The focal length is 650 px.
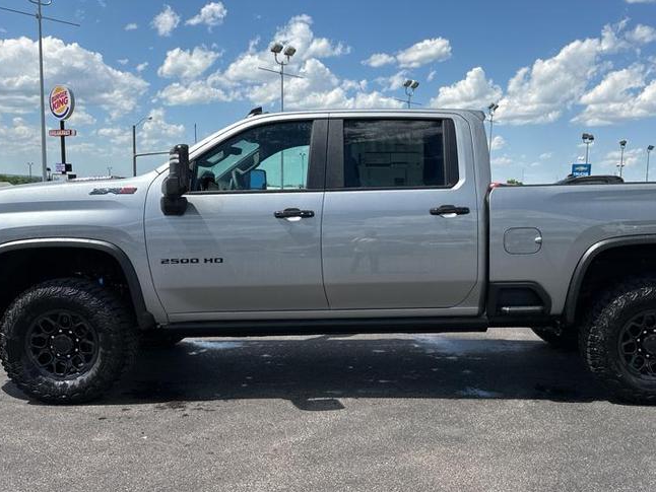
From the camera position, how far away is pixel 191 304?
15.7ft

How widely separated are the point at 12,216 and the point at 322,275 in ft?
7.25

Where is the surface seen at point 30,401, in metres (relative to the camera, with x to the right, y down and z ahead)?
(-2.18, 1.15, 4.96)

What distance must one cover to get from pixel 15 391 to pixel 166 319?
4.78 ft

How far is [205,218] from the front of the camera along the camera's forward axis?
463 cm

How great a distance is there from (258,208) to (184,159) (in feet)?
1.94

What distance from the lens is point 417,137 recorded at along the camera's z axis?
187 inches

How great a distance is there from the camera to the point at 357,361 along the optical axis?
5.96 metres

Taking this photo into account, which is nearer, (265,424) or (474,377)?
(265,424)

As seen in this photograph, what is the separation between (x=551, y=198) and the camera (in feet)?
14.7

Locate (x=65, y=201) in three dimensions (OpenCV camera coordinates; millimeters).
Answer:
(-1836, -311, 4761)

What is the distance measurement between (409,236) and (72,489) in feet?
8.34

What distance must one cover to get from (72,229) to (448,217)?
262cm

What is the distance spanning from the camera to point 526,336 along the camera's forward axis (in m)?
7.07

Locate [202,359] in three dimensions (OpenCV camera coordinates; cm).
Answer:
(-118, 108, 624)

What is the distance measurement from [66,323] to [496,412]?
3152 millimetres

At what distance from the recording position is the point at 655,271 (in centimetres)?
479

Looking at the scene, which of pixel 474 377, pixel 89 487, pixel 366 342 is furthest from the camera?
pixel 366 342

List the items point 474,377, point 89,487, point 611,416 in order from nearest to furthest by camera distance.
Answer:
point 89,487
point 611,416
point 474,377

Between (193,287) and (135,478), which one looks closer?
(135,478)

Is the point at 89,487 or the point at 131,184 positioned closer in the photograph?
the point at 89,487

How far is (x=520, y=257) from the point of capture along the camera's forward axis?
178 inches

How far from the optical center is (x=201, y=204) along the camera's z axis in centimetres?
465
